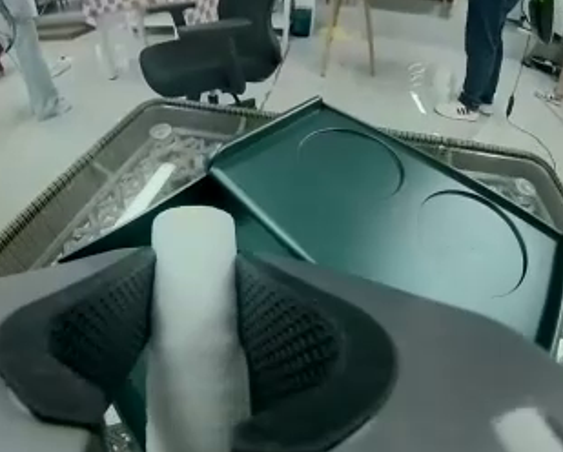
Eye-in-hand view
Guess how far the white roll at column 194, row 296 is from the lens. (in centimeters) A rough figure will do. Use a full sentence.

From where the picture was taken, the white roll at column 194, row 296 is about 10 cm away.

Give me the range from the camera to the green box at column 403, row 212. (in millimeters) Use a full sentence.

In this image, the depth of the green box at column 403, row 212 is roughly 195 mm.

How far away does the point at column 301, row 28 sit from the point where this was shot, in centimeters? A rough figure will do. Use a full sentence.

The point at column 301, row 28 appears at a camera distance of 245 cm.

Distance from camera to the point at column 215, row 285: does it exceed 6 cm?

Yes

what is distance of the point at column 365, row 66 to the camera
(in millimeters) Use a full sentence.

The point at column 365, row 66 lies at roughly 2037 mm from the camera.

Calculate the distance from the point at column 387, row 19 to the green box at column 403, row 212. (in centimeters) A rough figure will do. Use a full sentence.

A string stretched from the point at column 387, row 19 to the green box at column 403, row 212 would measure 347 cm.

